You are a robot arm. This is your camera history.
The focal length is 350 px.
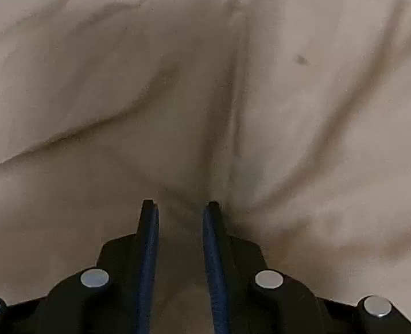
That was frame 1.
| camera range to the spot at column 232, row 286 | 8.4 centimeters |
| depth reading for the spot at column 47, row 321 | 6.5 centimeters |
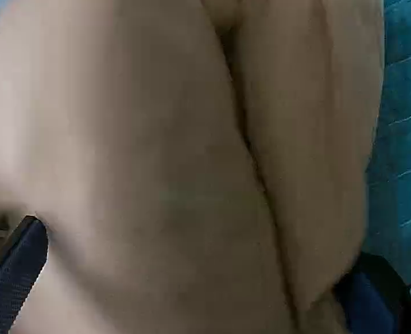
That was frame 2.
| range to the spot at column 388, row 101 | 10.5 centimeters |
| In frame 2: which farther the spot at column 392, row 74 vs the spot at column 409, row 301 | The spot at column 392, row 74 |
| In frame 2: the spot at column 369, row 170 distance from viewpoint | 11.4 centimeters |
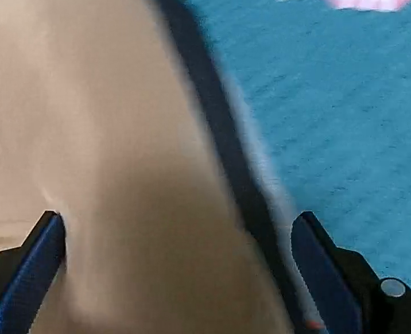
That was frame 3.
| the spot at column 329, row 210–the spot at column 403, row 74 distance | 12.0 centimeters |
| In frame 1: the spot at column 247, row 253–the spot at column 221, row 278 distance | 1.4 centimeters |
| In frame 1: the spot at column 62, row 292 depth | 7.4 centimeters |
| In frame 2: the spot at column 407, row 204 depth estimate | 10.8 centimeters |
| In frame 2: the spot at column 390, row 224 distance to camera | 11.3 centimeters |
